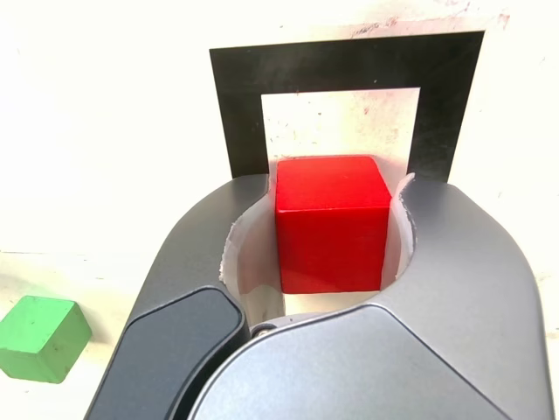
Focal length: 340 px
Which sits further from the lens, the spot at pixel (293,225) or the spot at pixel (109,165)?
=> spot at pixel (109,165)
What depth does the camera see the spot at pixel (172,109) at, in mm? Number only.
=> 145
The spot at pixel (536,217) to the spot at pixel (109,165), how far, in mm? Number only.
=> 203
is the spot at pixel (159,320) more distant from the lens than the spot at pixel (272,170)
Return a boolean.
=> False
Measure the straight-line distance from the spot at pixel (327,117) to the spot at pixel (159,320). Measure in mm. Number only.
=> 102
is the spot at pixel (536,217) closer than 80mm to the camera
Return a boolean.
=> False
